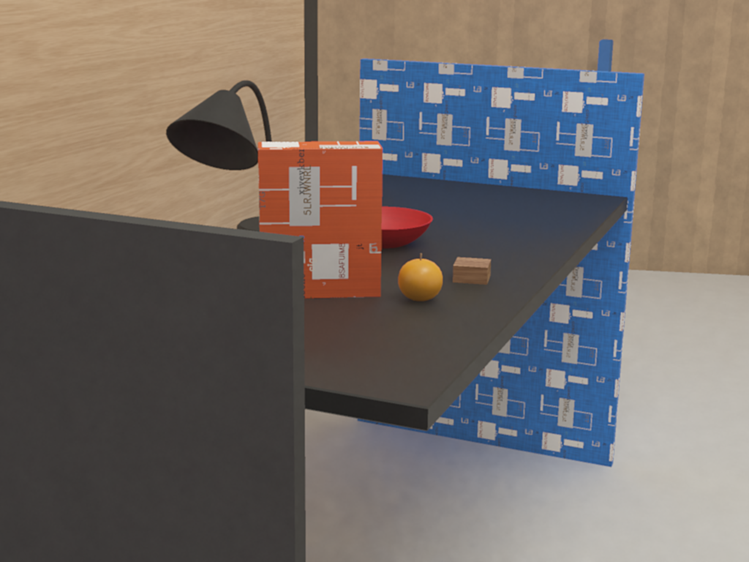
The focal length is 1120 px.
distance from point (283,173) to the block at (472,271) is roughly 0.3 meters
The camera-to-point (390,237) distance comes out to 1.9 meters.
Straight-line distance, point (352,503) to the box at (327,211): 0.9 meters.
